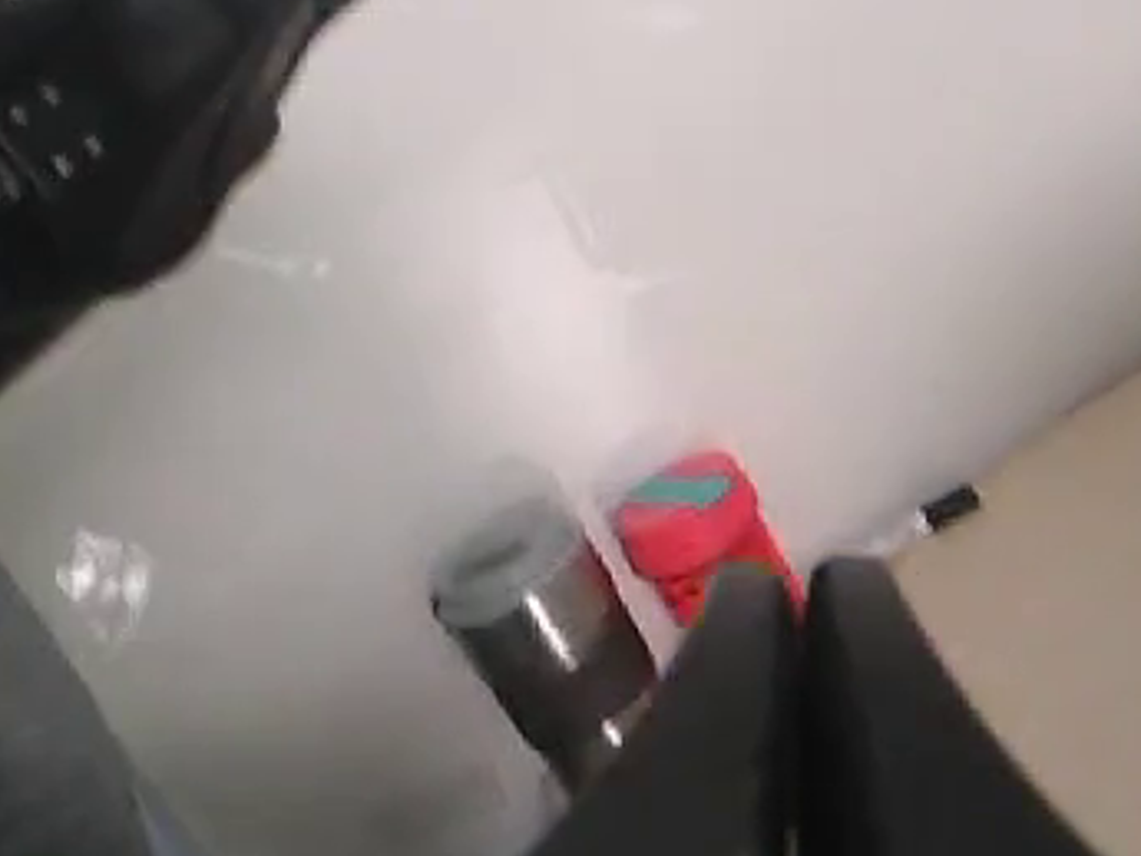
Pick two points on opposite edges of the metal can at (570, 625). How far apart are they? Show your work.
Real span ~ 8.7 cm
Edge pixels: (487, 685), (616, 593)
Span in the image = sqrt((616 - 487)**2 + (685 - 593)**2) = 158 px
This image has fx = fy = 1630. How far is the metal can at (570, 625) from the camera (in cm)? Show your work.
Distance = focal length * real span / span in the image = 1630 * 8.7 / 158 = 89.8 cm
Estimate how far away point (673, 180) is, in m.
0.973
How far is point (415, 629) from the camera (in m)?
0.970
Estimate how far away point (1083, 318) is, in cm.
108.7
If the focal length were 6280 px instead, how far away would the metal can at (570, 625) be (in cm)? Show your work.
Distance = focal length * real span / span in the image = 6280 * 8.7 / 158 = 345.8 cm
